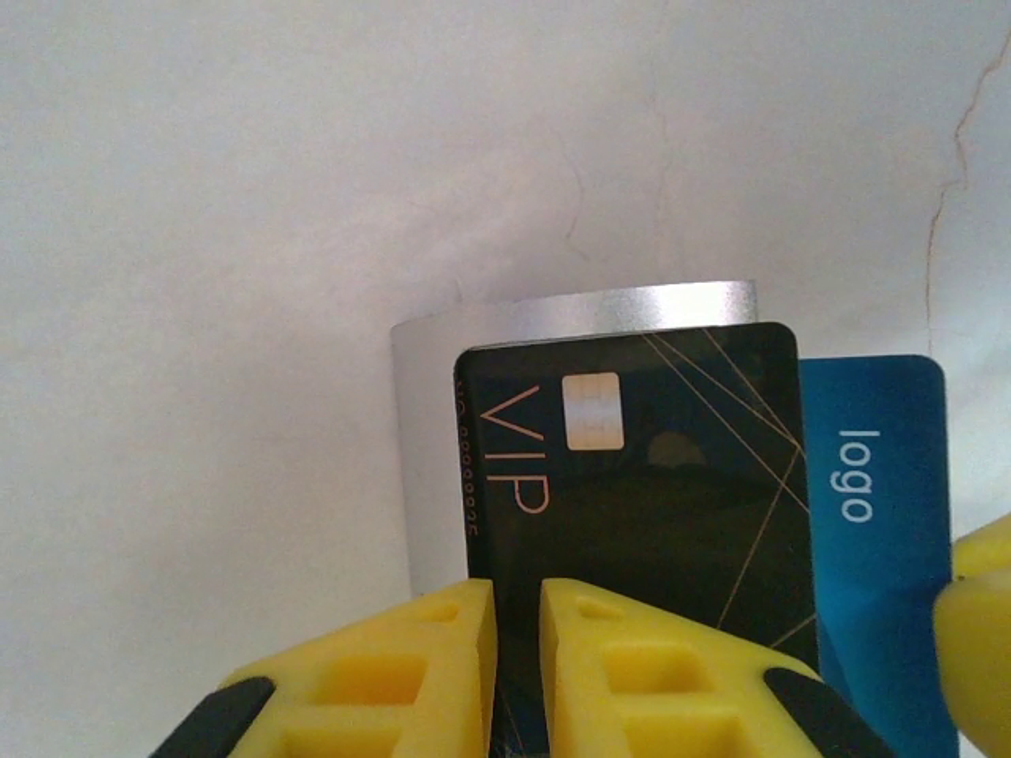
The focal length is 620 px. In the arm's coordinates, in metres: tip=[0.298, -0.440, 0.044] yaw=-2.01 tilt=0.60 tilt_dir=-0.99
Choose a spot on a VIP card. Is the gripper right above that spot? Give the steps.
VIP card: pixel (665, 523)
Spot straight below the gripper: (516, 609)
Gap right in the picture: about 0.016 m
Gap up in the picture: about 0.014 m
Picture right, in the arm's axes = (cos(yaw), sin(yaw)) = (cos(-2.01), sin(-2.01)) = (-0.425, -0.905)
Picture up, in the arm's axes = (-sin(yaw), cos(yaw)) = (0.905, -0.425)
Move = gap right * picture right + gap up * picture up = 0.016 * (-0.425, -0.905) + 0.014 * (0.905, -0.425) = (0.006, -0.020) m
New position = tip + move = (0.298, -0.440) + (0.006, -0.020) = (0.304, -0.460) m
Length of the move = sqrt(0.006^2 + (-0.020)^2) = 0.021 m
Lined up (within 0.02 m)? 0.021 >= 0.02, so no
